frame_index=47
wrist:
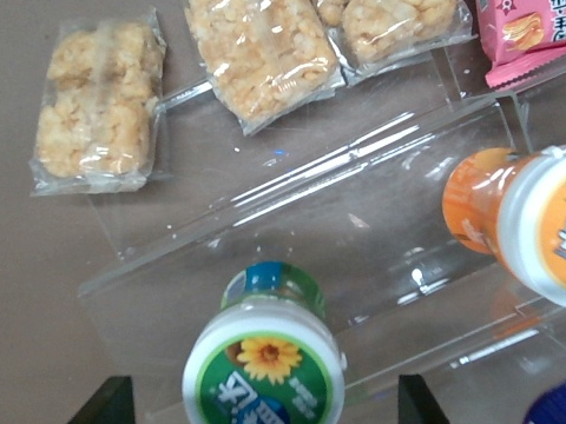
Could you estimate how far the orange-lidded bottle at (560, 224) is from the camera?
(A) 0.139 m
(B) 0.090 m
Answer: A
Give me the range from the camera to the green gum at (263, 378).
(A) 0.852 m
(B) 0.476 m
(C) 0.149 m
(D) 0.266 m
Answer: C
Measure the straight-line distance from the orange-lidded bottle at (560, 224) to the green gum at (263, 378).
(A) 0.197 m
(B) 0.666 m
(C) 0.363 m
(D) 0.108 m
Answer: D
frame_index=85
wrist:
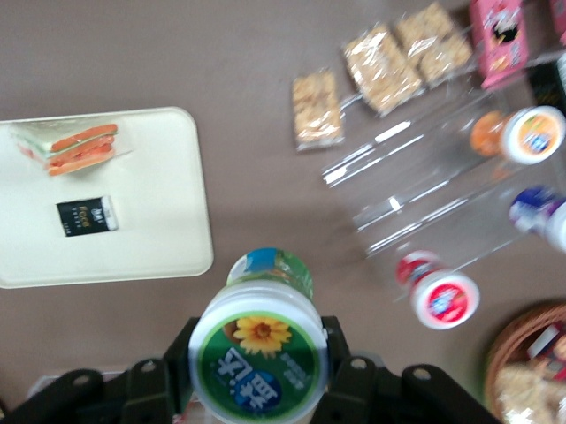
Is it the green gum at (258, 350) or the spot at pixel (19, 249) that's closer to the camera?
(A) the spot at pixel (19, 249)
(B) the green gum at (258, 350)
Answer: B
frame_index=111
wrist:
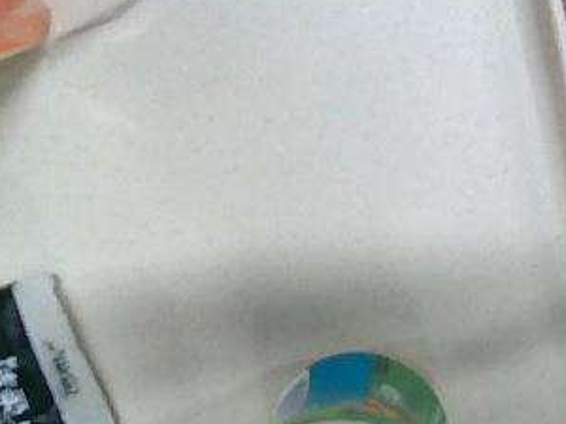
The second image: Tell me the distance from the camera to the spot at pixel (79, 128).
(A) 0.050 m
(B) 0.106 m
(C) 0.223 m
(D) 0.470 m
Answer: D
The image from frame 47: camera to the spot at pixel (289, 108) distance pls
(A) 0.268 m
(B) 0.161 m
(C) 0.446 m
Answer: A
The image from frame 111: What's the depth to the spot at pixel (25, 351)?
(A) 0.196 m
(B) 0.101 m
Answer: A
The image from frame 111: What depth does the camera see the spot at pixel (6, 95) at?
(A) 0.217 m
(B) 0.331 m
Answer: A
